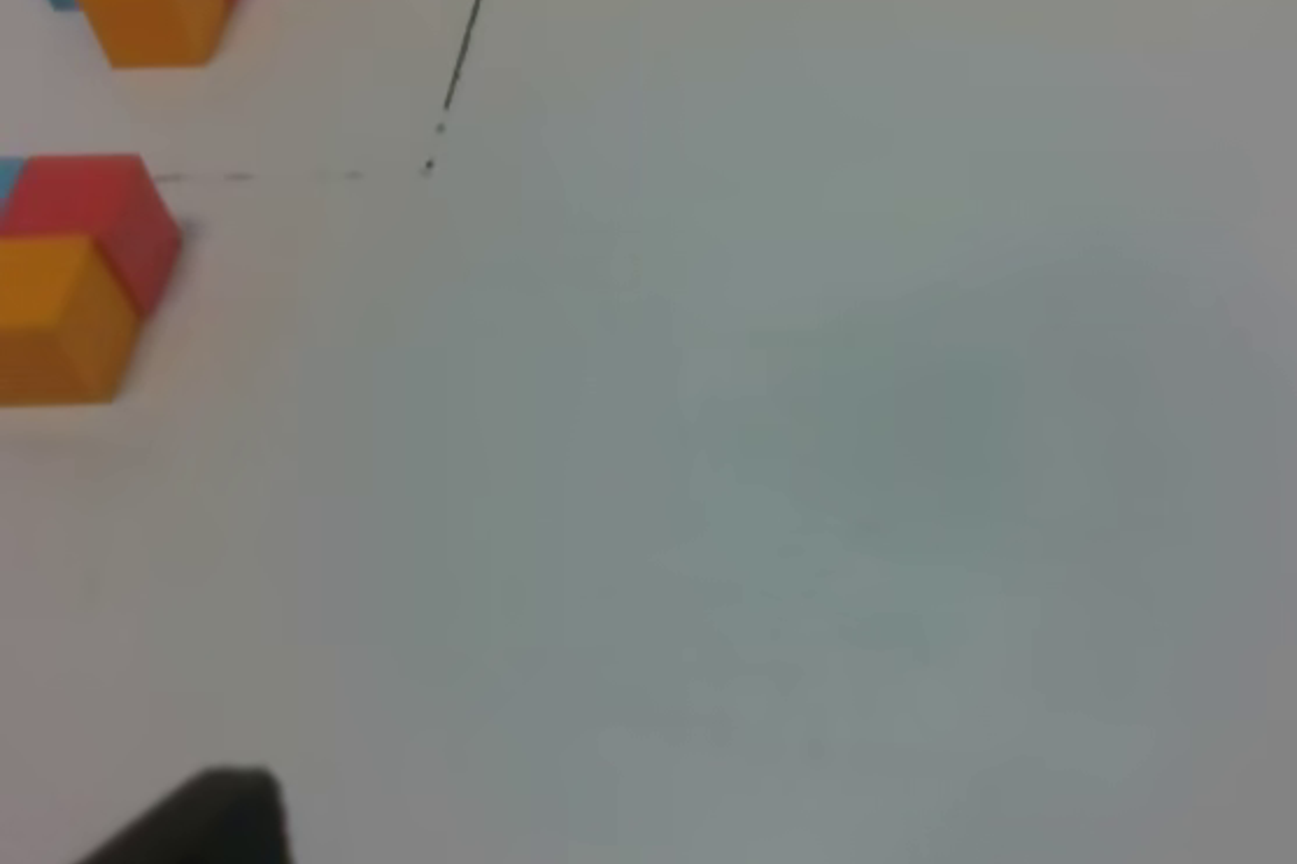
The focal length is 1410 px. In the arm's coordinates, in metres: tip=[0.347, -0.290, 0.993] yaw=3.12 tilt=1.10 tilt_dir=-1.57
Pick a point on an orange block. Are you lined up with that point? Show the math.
Orange block: pixel (71, 324)
Spot straight below the gripper: below the picture
Error right in the picture ~ -0.206 m
Error up in the picture ~ 0.266 m
Picture right, in the arm's axes = (cos(yaw), sin(yaw)) = (cos(3.12), sin(3.12)) = (-1.000, 0.022)
Picture up, in the arm's axes = (-sin(yaw), cos(yaw)) = (-0.022, -1.000)
Move = error right * picture right + error up * picture up = -0.206 * (-1.000, 0.022) + 0.266 * (-0.022, -1.000) = (0.200, -0.271) m
Goal = tip + move = (0.347, -0.290) + (0.200, -0.271) = (0.547, -0.561) m
Distance to move = sqrt(0.200**2 + (-0.271)**2) = 0.337 m
Lined up (within 0.02 m)? 0.337 >= 0.02, so no
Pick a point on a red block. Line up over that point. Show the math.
Red block: pixel (101, 196)
Spot straight below the gripper: below the picture
Error right in the picture ~ -0.207 m
Error up in the picture ~ 0.315 m
Picture right, in the arm's axes = (cos(yaw), sin(yaw)) = (cos(3.12), sin(3.12)) = (-1.000, 0.022)
Picture up, in the arm's axes = (-sin(yaw), cos(yaw)) = (-0.022, -1.000)
Move = error right * picture right + error up * picture up = -0.207 * (-1.000, 0.022) + 0.315 * (-0.022, -1.000) = (0.200, -0.320) m
Goal = tip + move = (0.347, -0.290) + (0.200, -0.320) = (0.547, -0.610) m
Distance to move = sqrt(0.200**2 + (-0.320)**2) = 0.377 m
Lined up to begin with (within 0.02 m)? 0.377 >= 0.02, so no
